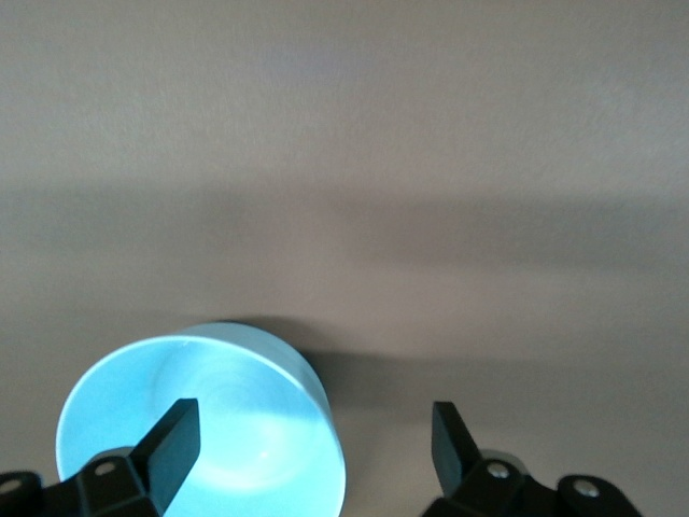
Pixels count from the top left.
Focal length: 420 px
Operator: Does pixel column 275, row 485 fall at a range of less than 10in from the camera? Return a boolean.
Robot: True
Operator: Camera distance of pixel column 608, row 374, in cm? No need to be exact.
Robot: 19cm, roughly.
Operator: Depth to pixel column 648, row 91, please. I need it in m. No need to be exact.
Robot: Depth: 0.17m.
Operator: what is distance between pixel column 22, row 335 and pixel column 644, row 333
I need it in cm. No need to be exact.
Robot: That's roughly 30cm.
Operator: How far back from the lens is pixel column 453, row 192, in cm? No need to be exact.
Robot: About 18cm.
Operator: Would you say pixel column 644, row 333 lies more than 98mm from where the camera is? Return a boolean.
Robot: True
